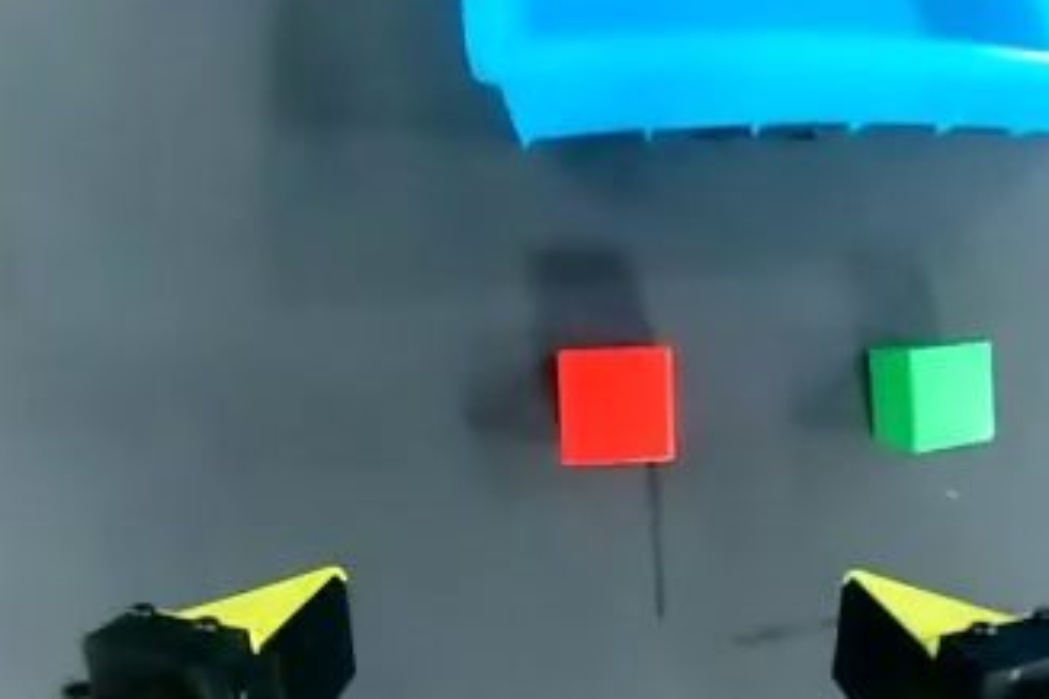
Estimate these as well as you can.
In reality, the red cube at [614, 405] is 3.0 centimeters wide.
The camera is separated from the green cube at [931, 395] by 17.2 centimeters.
The distance from the camera to the blue box is 17.0 centimeters.
